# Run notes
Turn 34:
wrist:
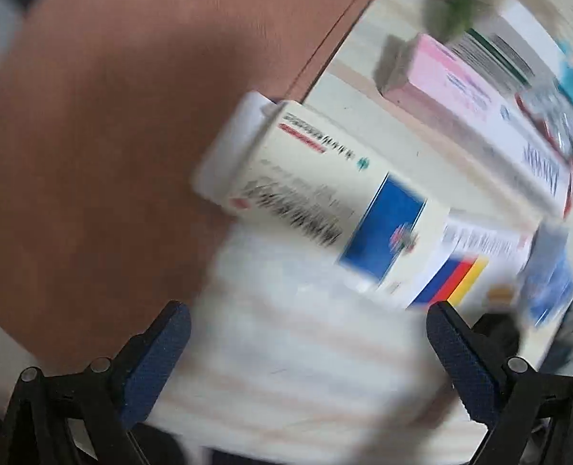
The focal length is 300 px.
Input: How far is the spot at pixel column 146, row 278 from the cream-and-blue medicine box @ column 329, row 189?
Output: About 15.1 centimetres.
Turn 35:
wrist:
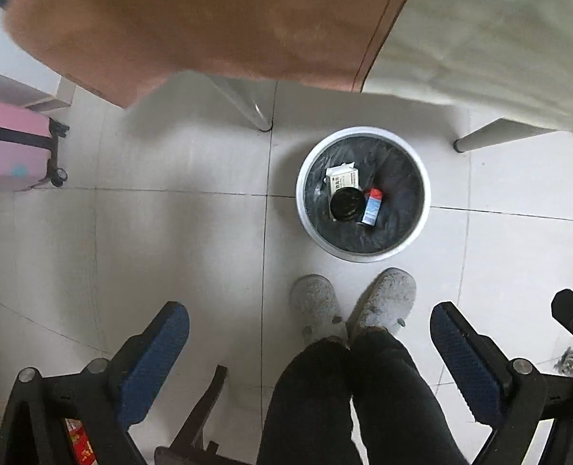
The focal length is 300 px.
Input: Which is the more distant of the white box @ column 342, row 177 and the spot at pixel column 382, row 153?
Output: The white box @ column 342, row 177.
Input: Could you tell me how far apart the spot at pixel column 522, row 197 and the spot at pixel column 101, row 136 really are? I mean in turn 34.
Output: About 40.3 centimetres.
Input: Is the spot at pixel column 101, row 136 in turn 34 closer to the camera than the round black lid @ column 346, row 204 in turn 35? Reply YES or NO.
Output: YES.
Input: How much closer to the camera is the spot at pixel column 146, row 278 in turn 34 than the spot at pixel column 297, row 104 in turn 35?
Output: 54.3 centimetres.
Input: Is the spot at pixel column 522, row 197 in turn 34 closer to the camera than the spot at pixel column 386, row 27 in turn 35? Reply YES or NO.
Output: NO.
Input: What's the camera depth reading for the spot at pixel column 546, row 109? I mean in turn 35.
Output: About 23.1 centimetres.
